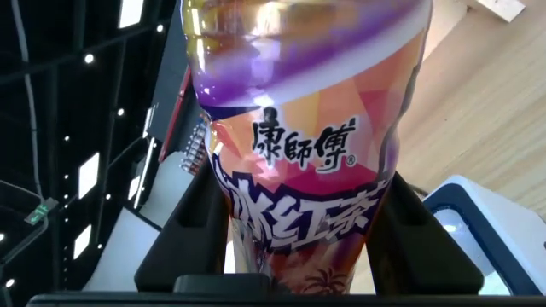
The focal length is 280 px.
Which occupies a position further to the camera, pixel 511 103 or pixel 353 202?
pixel 511 103

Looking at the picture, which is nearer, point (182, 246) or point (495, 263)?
point (182, 246)

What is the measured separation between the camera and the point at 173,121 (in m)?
2.157

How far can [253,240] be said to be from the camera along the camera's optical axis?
0.085 metres

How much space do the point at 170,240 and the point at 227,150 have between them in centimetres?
2.8

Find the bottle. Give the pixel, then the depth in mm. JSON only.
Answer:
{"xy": [311, 162], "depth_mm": 67}

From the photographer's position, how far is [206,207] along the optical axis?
8.7cm

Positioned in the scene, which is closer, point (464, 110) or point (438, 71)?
point (464, 110)

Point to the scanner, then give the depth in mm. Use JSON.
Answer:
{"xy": [486, 230], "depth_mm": 147}

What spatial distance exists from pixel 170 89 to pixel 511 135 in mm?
2192

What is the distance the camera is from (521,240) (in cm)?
13.7

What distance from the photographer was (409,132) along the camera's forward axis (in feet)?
1.282

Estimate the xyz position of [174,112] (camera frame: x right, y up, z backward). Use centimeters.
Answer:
(-74.4, 30.0, -212.1)

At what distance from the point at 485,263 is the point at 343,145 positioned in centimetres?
13.7

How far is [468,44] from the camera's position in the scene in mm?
353

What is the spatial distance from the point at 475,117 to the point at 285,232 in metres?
0.303

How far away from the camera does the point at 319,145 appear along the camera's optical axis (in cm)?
6.5

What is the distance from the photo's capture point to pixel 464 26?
0.379 metres

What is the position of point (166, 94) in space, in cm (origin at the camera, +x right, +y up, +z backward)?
(-81.9, 45.3, -216.3)
